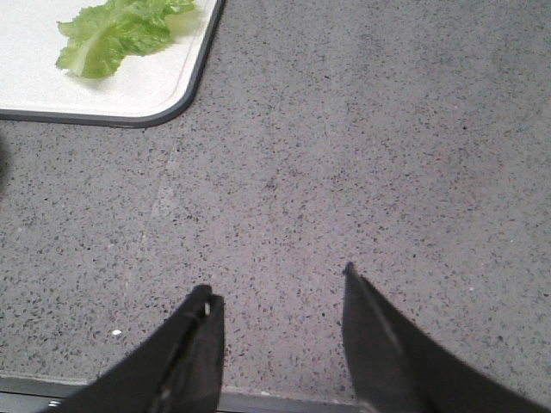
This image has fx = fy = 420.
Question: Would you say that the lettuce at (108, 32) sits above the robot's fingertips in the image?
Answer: yes

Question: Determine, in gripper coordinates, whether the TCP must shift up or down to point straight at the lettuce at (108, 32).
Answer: up

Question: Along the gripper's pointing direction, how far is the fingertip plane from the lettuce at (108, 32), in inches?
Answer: 13.0

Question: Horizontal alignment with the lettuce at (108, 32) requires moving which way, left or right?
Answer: left

